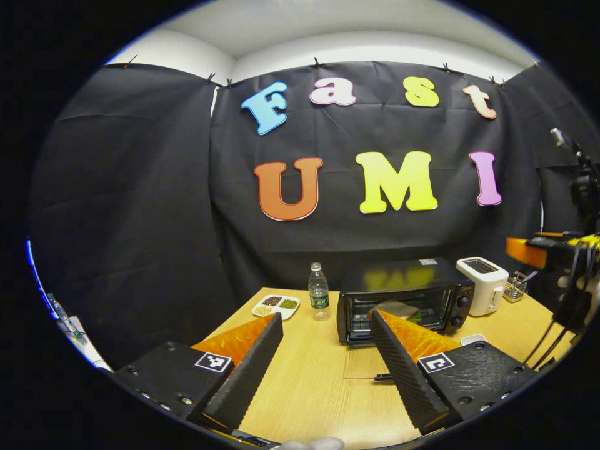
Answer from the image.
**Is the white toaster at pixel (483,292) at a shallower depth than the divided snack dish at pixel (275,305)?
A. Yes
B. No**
A

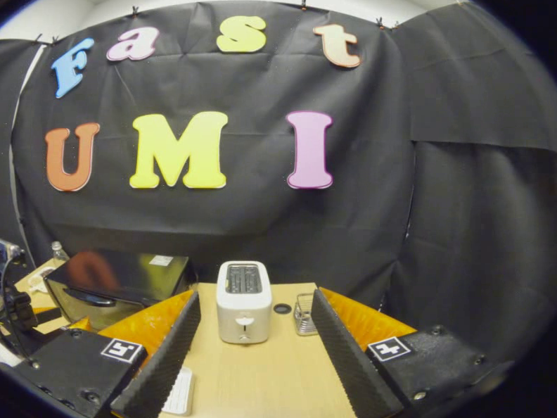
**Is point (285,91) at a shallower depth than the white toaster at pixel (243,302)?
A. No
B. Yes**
A

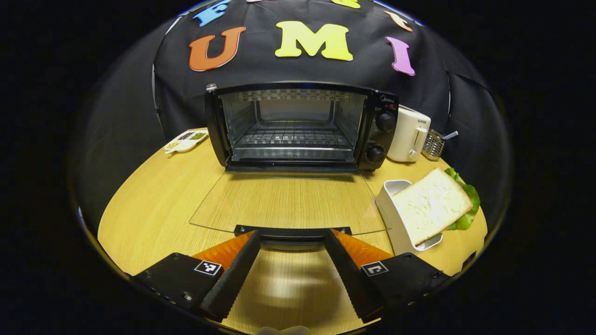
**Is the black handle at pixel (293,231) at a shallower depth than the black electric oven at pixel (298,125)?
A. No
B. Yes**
B

